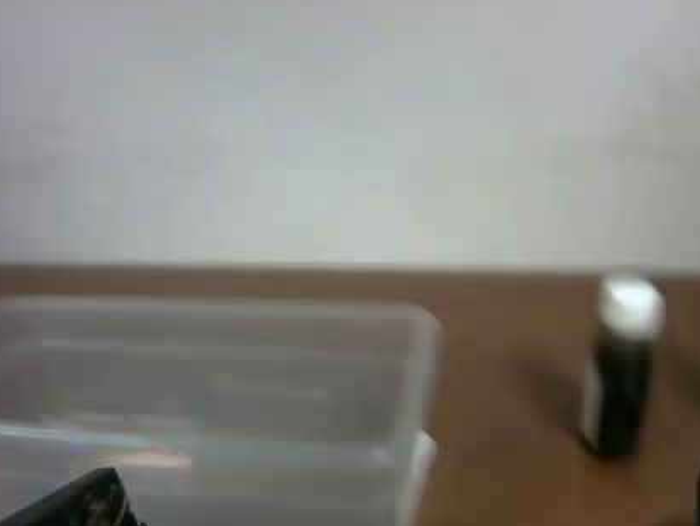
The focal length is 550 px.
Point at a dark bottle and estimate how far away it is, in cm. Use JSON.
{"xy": [629, 299], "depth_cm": 30.7}
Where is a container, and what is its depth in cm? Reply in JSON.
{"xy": [250, 402], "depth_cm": 38.3}
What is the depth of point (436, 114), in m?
0.578
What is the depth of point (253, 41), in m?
0.579
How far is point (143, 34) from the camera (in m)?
0.597
